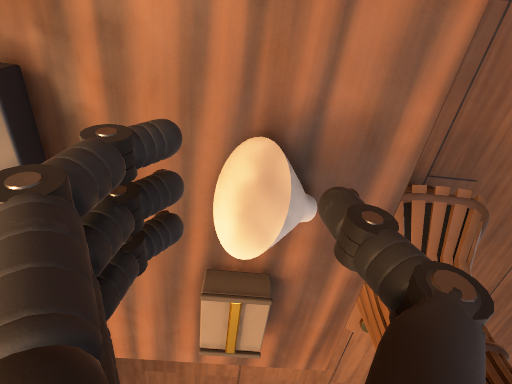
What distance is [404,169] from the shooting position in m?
0.22

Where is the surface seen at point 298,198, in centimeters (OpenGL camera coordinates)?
(2.5, -0.4, -17.7)

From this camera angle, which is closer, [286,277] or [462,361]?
[462,361]

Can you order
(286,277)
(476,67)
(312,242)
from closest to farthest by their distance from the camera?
1. (312,242)
2. (286,277)
3. (476,67)

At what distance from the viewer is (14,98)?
17.9 cm

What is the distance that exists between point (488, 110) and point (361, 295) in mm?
685

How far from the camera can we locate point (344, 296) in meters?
0.29

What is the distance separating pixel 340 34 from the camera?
0.17 m

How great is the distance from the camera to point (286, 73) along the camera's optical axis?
0.18 metres

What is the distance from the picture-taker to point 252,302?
24.8 centimetres

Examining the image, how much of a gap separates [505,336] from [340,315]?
1.82 meters

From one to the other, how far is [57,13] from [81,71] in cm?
3.1

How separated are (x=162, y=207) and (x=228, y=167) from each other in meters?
0.09

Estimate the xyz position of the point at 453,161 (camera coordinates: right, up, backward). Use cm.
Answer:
(66.5, 10.3, -101.5)

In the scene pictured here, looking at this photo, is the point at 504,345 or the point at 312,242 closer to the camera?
the point at 312,242

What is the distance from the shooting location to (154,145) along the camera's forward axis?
0.11m

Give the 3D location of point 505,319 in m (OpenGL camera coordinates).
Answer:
(1.214, -0.621, -1.466)

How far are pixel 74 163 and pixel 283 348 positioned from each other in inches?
12.93

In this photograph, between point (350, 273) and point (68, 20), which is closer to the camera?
point (68, 20)

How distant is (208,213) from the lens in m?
0.24

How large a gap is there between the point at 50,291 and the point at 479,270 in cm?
161.9

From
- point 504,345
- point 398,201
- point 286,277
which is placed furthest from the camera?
point 504,345

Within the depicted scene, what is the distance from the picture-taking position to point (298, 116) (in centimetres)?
19.9
